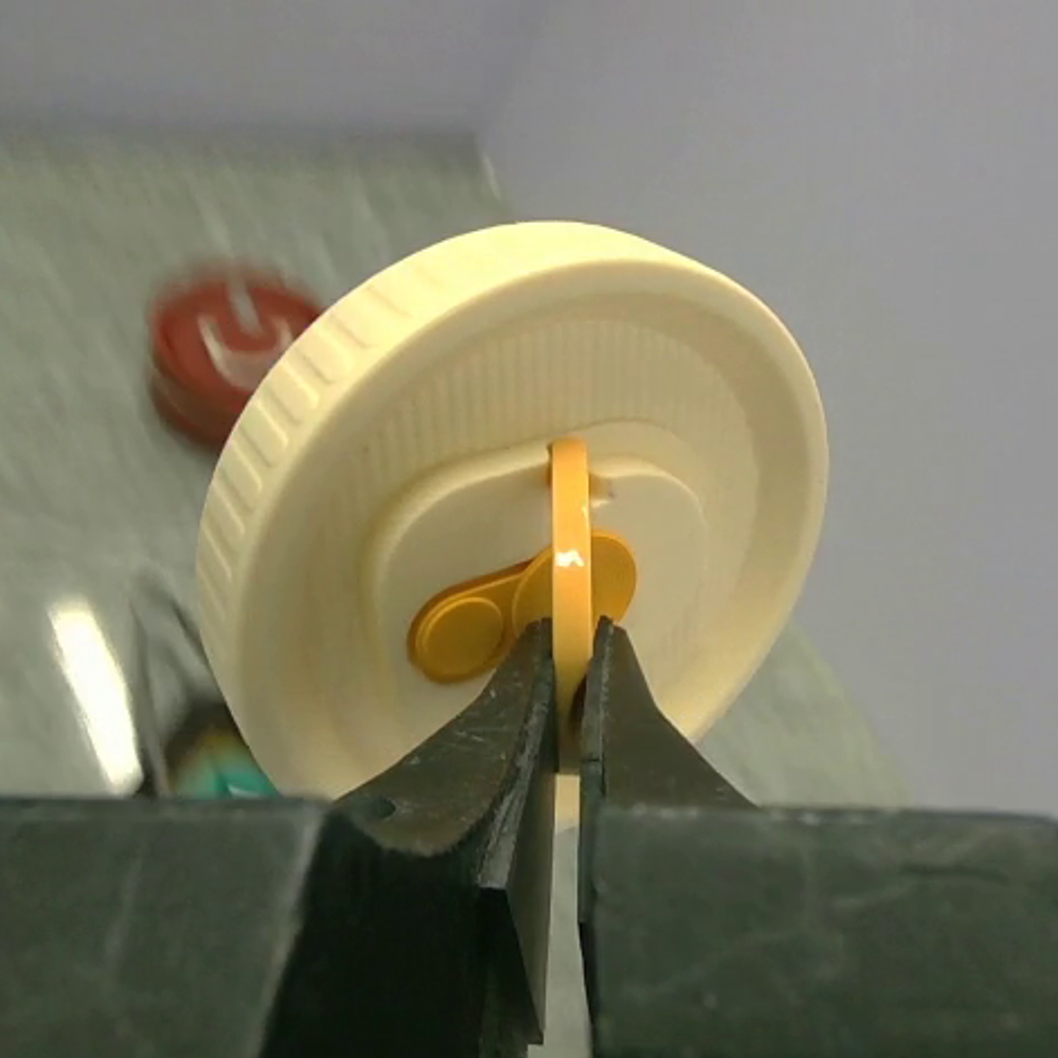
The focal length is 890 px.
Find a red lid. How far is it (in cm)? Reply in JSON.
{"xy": [223, 324], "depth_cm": 56.5}
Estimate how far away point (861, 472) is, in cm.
67.2
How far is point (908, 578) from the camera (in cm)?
66.0
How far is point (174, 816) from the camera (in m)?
0.034
